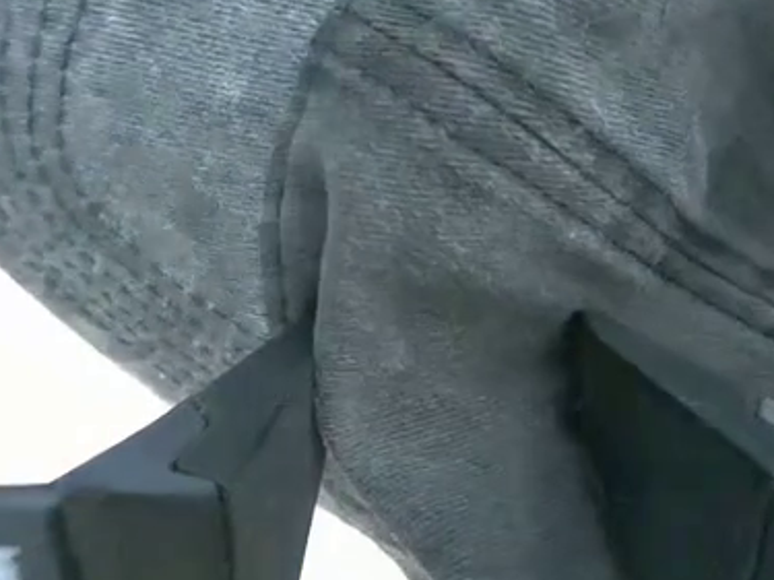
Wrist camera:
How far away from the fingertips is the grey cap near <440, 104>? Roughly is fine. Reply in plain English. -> Measured from the fingertips, the grey cap near <440, 104> is 4 cm away.
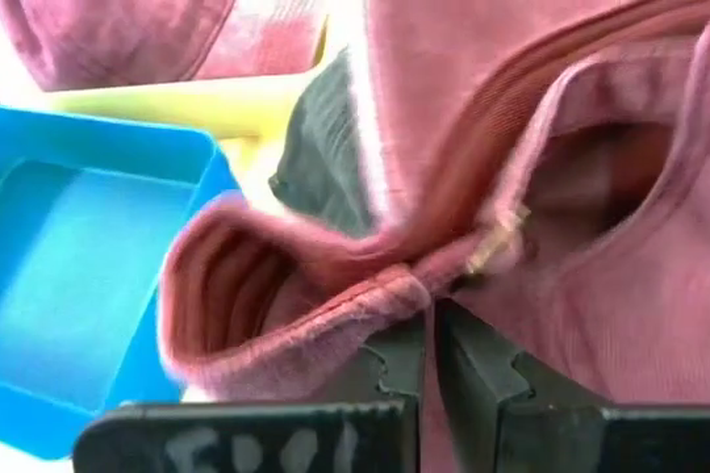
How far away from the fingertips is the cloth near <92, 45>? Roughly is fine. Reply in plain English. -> Measured from the fingertips, the cloth near <92, 45> is 30 cm away.
